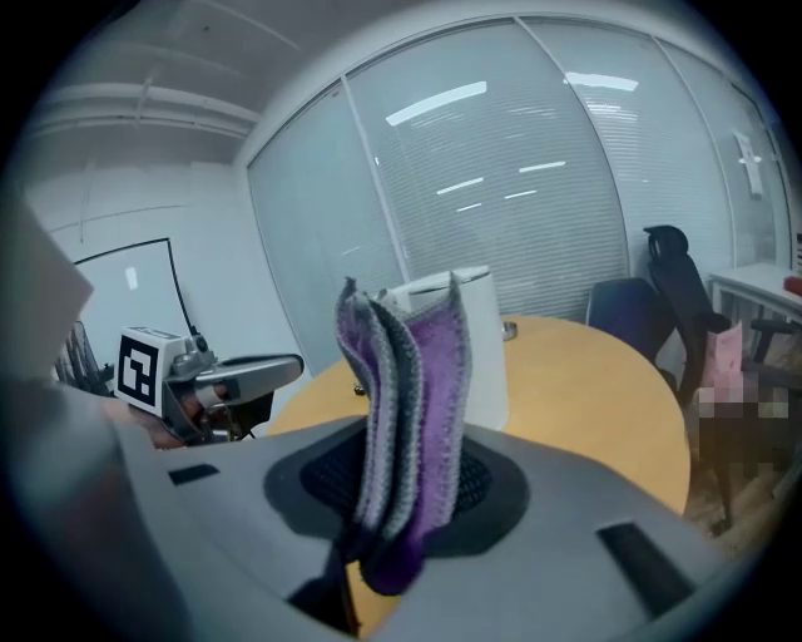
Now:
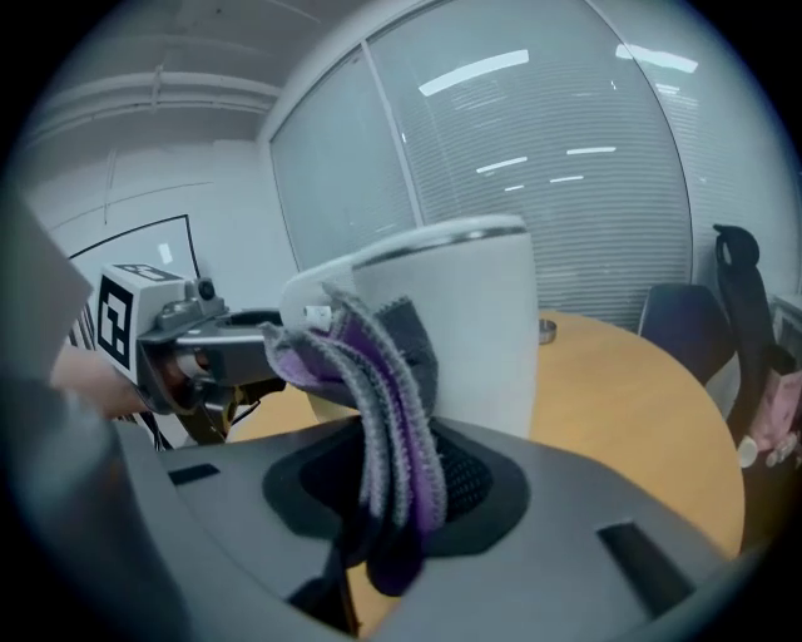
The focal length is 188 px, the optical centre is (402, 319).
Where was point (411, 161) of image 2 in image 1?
[386, 188]
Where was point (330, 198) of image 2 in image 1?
[309, 222]
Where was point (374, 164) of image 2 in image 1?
[351, 191]
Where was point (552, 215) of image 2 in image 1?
[506, 228]
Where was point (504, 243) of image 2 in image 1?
[481, 270]
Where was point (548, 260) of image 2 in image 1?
[506, 264]
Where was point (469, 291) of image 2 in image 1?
[470, 291]
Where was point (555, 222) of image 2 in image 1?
[509, 234]
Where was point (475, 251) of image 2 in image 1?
[470, 275]
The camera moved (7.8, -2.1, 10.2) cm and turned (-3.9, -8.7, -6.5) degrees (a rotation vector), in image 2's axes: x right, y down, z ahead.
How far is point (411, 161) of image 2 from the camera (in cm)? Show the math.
Same point in image 1: (386, 188)
Lens distortion: too large to triangulate
Depth ≈ 66.5 cm
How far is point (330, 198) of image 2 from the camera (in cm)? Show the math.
Same point in image 1: (309, 222)
Lens distortion: too large to triangulate
Depth ≈ 94.6 cm
